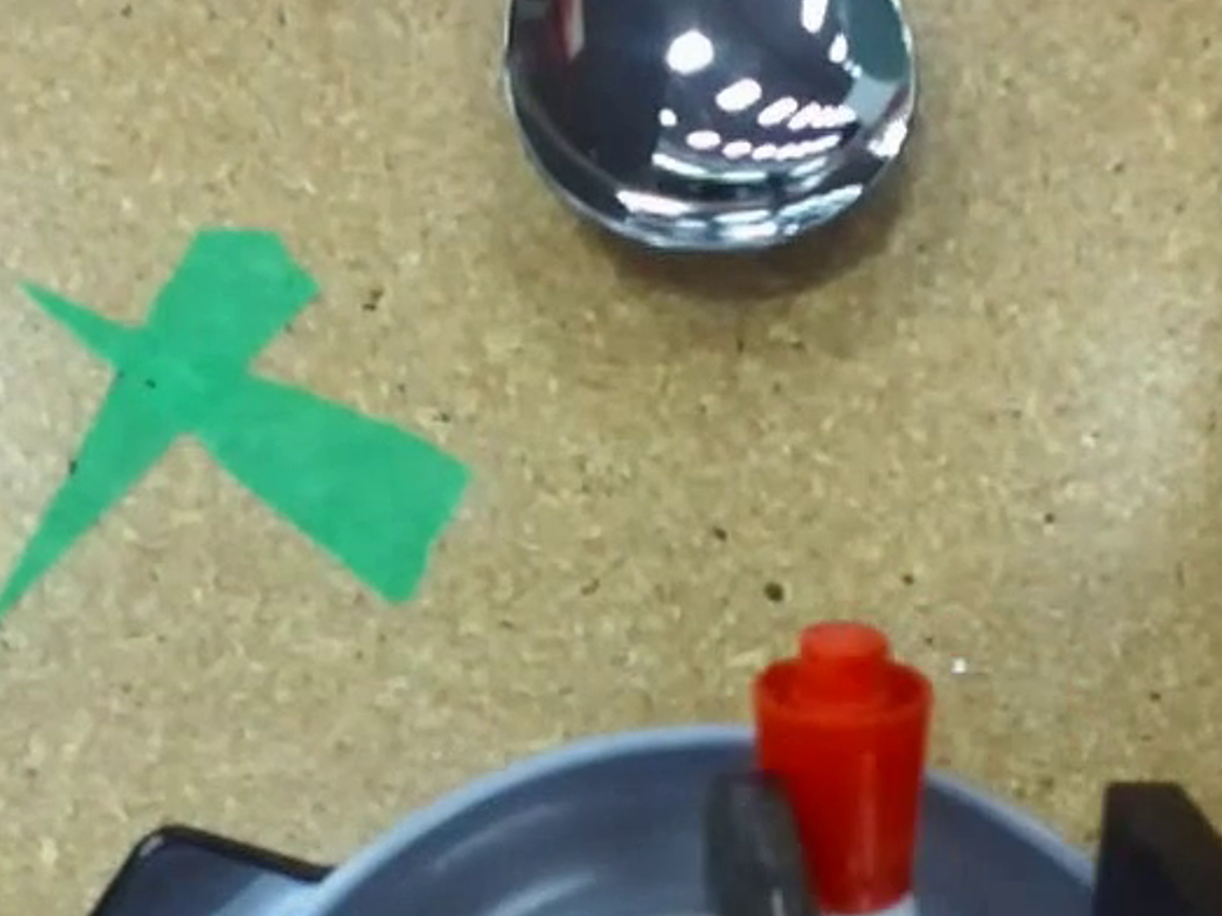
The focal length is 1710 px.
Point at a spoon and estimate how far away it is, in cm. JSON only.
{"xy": [709, 40], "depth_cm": 23.0}
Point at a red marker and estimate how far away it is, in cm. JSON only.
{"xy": [844, 702], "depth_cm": 16.3}
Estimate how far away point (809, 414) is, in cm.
25.4
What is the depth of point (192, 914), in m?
0.172
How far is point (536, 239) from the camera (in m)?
0.259
